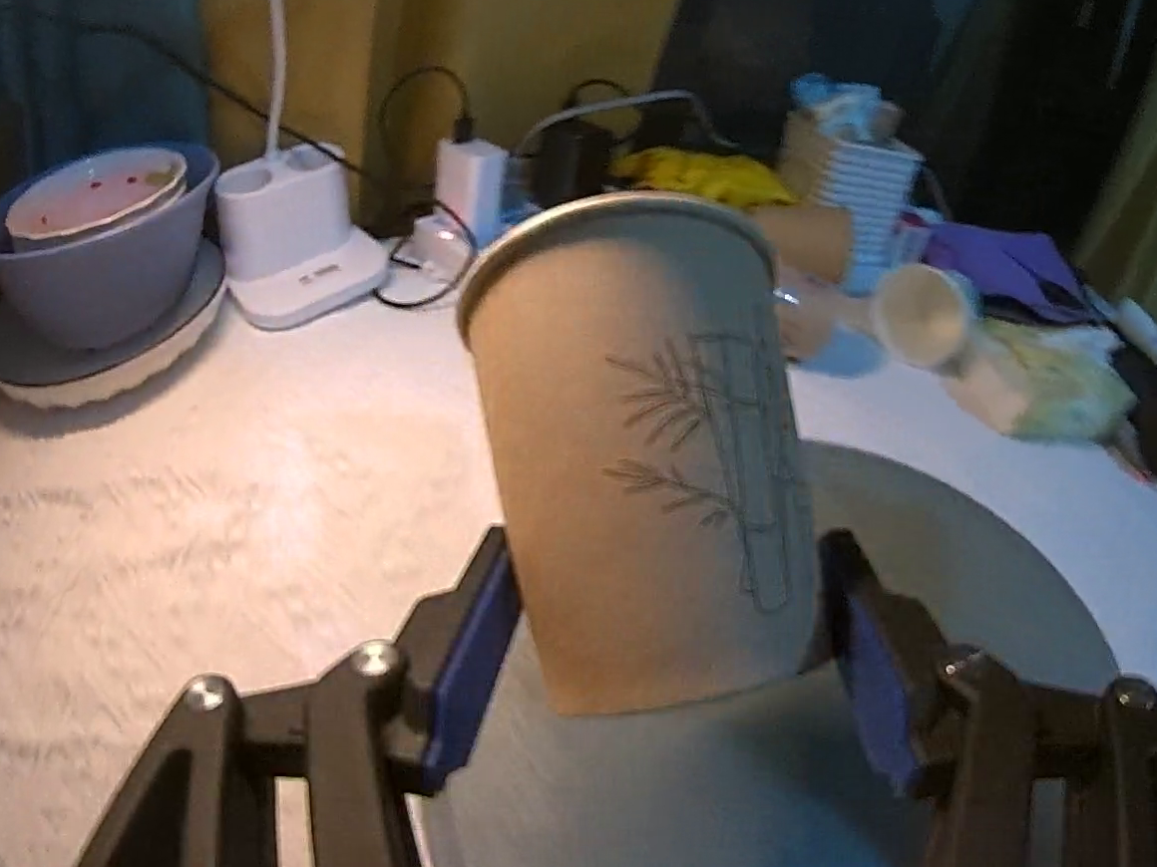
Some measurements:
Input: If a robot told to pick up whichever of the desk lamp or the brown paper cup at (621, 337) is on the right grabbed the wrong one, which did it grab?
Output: The desk lamp
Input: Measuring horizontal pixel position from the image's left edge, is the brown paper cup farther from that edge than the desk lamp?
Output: Yes
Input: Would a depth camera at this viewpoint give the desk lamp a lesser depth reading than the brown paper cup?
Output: No
